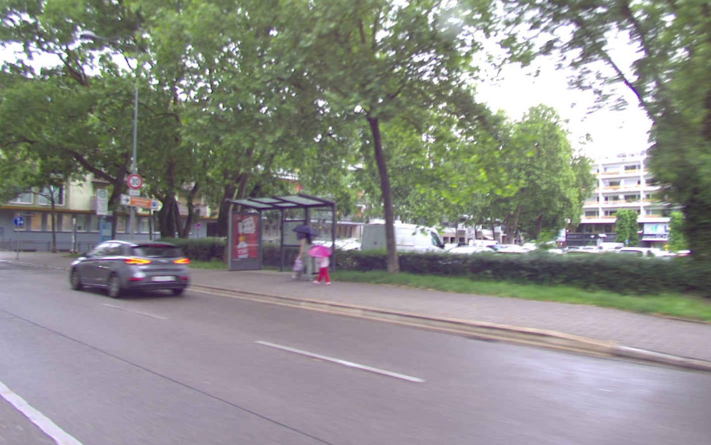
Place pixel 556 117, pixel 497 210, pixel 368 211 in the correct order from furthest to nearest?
pixel 368 211 → pixel 497 210 → pixel 556 117

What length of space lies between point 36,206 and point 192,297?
43.5 metres

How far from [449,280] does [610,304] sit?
4937 mm

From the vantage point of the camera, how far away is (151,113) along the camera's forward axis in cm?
2186

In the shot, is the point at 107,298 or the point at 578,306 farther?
the point at 107,298

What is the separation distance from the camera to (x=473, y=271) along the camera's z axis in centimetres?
1651

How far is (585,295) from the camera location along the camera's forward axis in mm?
11367

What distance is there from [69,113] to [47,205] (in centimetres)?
2512

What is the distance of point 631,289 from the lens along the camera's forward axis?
12921 mm

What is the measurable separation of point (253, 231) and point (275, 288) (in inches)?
278

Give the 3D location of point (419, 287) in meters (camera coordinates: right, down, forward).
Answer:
(1.78, 1.75, 13.74)

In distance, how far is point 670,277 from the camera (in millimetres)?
12254

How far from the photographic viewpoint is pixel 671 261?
483 inches

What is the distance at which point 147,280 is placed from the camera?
1180 centimetres

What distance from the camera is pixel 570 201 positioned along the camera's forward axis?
6255 centimetres

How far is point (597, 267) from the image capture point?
13.3m

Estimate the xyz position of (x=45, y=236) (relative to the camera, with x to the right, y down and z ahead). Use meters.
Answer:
(-29.78, 1.28, 49.64)

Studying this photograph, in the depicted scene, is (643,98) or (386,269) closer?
(643,98)

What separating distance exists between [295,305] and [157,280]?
3277 millimetres

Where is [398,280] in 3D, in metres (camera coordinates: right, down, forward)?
(1.30, 1.69, 14.87)

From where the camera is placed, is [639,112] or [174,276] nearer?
[639,112]

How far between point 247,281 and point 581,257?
33.5 ft

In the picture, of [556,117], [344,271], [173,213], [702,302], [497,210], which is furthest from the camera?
[497,210]
